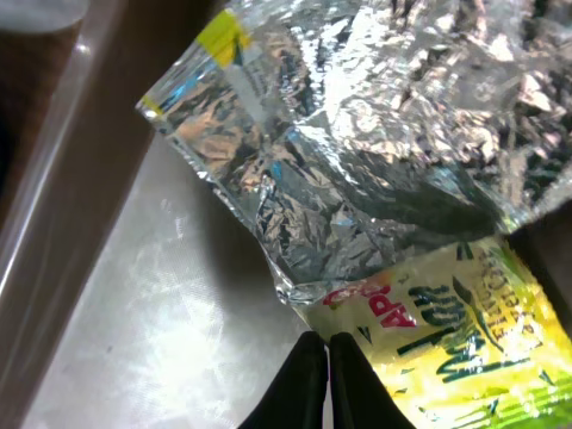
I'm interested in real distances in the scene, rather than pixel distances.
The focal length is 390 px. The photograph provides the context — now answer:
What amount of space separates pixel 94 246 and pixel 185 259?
2.1cm

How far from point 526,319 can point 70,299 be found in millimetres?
111

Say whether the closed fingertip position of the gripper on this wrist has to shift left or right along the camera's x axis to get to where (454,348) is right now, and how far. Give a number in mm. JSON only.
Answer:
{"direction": "right", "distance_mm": 32}

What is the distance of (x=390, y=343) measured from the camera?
0.295 ft

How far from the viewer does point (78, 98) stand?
0.280 ft

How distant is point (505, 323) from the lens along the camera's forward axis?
8.7 cm

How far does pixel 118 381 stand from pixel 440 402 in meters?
0.085

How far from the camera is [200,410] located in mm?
111

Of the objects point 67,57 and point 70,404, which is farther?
point 70,404

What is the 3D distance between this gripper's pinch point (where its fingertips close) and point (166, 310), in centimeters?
4.0

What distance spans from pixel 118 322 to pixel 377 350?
0.066 meters

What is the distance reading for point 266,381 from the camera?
109mm

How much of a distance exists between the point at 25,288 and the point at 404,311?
0.287 feet

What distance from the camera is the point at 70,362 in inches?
4.20

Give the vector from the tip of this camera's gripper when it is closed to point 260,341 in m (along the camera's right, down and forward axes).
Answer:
(-0.015, 0.000, 0.010)

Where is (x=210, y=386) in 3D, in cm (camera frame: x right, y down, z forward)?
(-2.1, 4.8, 10.9)

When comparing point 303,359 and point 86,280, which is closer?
point 303,359

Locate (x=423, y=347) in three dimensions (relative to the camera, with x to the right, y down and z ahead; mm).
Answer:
(33, 31, 89)

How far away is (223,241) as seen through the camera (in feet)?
0.319

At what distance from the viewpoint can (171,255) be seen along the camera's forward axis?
9.8 cm

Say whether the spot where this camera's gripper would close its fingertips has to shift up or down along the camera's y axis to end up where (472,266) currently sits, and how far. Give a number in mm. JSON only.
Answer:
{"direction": "up", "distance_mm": 22}

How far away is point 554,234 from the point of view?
0.316 ft

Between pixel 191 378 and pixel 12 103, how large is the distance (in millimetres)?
79

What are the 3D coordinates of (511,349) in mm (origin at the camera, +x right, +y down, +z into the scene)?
(54, 32, 87)
